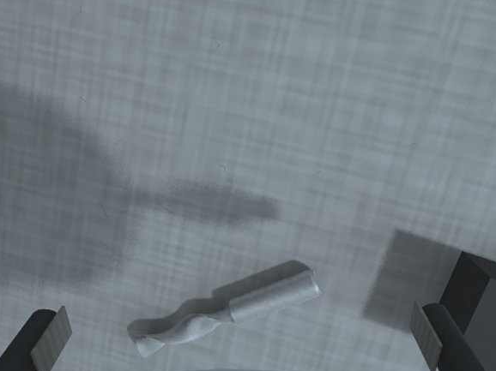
Which way is the surface at (190,218) from the gripper, left or right? left
whats the distance gripper tips -> the drill bit
(in inches) 2.3 in
In this picture, how far from the camera is the surface at (190,218), in inches? 6.8 in
What move do the gripper fingers need, in their own frame, to reach the surface at (353,181), in inches? 1.7 in right, 0.6 in up and 2.4 in forward
lateral delta fingertips to the surface at (461,225)
(in inches) 3.4 in right
